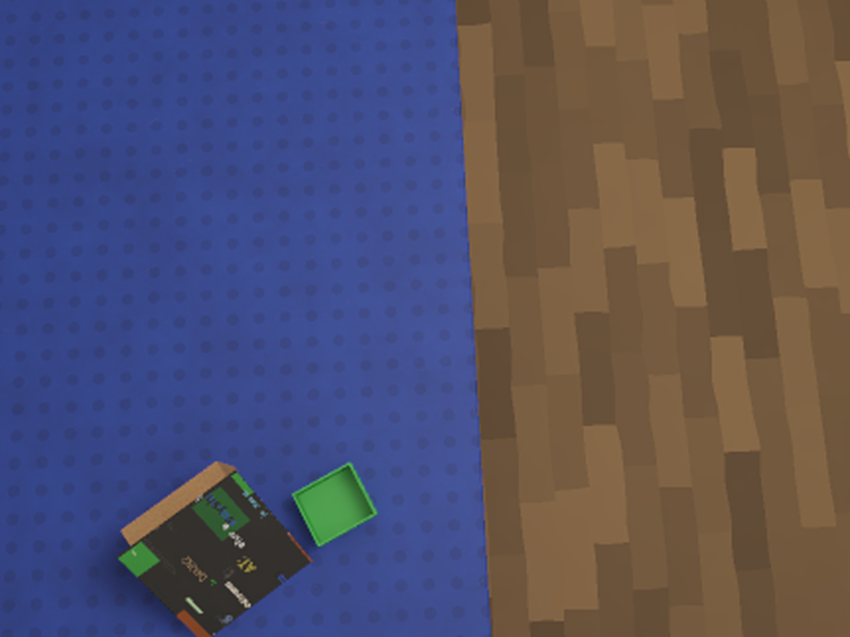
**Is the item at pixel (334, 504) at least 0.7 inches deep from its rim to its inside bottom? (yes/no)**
yes

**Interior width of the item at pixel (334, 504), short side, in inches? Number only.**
2.2

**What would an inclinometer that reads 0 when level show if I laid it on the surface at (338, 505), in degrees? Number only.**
0

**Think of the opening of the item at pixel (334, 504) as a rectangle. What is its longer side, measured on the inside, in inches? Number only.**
2.5

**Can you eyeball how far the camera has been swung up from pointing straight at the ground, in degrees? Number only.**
12

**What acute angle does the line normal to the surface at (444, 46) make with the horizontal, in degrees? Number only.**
90

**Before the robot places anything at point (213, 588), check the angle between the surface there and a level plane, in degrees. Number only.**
42

